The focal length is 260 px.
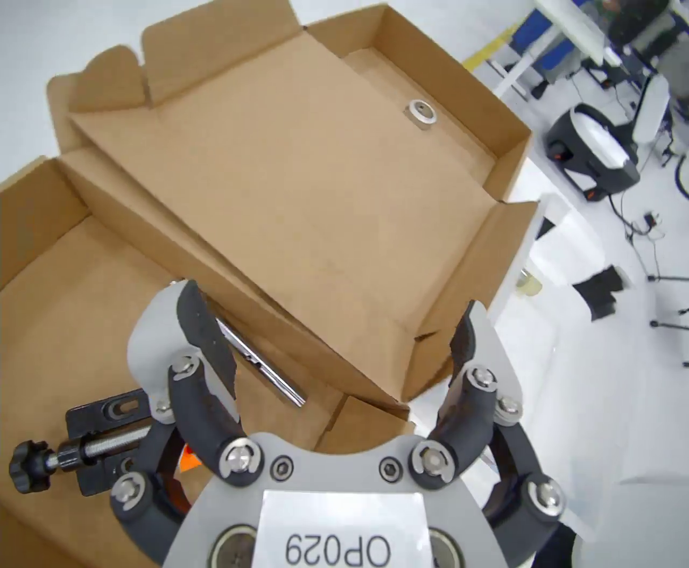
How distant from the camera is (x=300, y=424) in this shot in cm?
22.1

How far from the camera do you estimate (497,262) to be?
0.22m

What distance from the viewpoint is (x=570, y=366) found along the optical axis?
35.4cm

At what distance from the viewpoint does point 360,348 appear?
7.39 inches

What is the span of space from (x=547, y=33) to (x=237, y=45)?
7.062 feet

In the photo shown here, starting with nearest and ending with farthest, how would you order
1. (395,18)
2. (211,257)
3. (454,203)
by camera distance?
(211,257)
(454,203)
(395,18)

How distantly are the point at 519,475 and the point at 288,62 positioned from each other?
1.210ft

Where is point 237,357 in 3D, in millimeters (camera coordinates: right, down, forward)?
(-84, 60, 222)

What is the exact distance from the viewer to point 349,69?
0.950 feet

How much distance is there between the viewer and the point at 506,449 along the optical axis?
0.07 metres

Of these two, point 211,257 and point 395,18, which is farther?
point 395,18

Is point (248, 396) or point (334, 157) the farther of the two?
point (334, 157)

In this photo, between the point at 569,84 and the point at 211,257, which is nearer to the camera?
the point at 211,257

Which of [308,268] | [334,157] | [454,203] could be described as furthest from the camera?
[454,203]

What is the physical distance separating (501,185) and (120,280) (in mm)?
448

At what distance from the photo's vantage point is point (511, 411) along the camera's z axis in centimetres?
7.8

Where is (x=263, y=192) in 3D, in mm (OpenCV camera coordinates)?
(-60, -82, 219)

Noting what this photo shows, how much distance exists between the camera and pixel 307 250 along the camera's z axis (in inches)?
8.41

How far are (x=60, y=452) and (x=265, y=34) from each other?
0.39 metres

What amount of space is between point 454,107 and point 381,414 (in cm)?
50.6

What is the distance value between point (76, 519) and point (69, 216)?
0.749ft

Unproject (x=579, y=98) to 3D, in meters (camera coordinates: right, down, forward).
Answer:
(2.933, -2.278, 2.767)

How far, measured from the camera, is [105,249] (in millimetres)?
213
